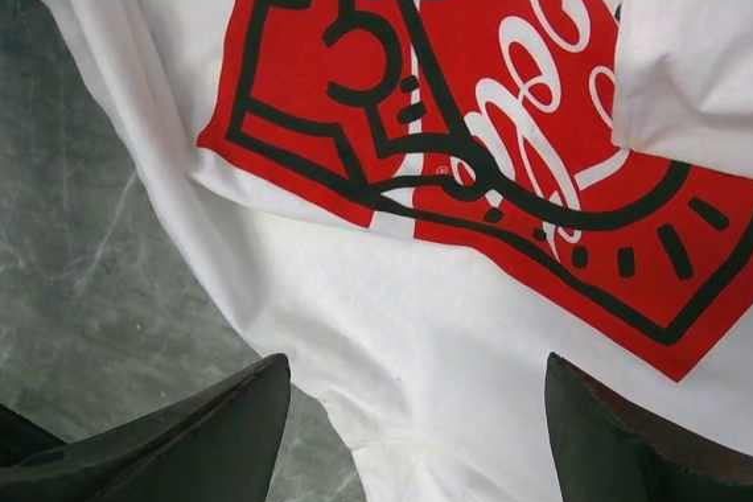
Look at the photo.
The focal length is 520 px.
If the white cloth @ 732,75 gets towed away from the middle of the image, which side goes first, left or right?
right
Nudging the white cloth @ 732,75 so it sits nearer the image's vertical centre line means moving it which way, left or right?
left
